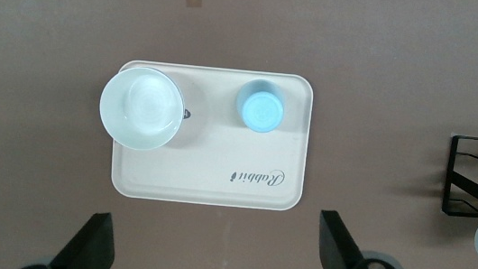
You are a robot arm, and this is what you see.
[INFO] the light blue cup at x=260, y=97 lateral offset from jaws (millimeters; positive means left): -36
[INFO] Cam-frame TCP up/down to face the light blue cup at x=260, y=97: up
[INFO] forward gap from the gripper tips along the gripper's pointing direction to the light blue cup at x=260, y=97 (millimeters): 303
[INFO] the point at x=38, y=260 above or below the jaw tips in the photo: below
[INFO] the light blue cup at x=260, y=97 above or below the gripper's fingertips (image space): above
